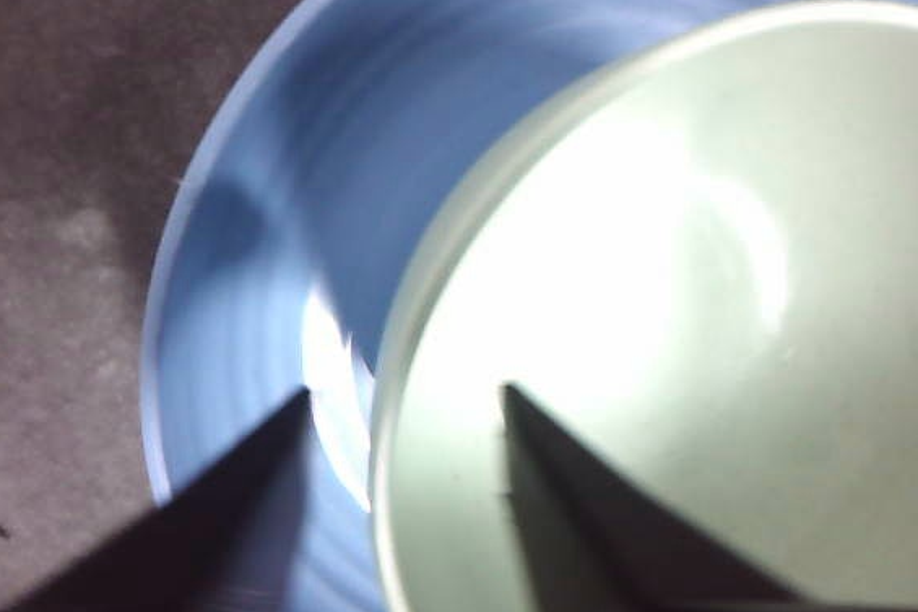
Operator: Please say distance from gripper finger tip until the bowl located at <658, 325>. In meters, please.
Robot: roughly 0.070 meters
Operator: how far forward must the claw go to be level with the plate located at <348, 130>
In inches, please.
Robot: 1.5 inches or so.
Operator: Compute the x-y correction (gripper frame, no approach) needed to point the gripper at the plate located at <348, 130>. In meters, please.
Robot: The gripper should go 0.013 meters left and 0.038 meters up.
